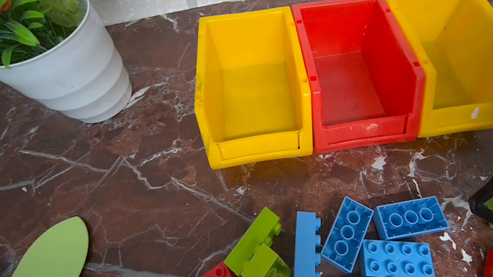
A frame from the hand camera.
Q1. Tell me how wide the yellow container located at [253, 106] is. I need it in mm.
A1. 121

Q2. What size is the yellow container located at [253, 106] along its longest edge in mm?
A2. 184

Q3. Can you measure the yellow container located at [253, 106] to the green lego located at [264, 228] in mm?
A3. 170

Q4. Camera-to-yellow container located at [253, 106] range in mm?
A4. 335

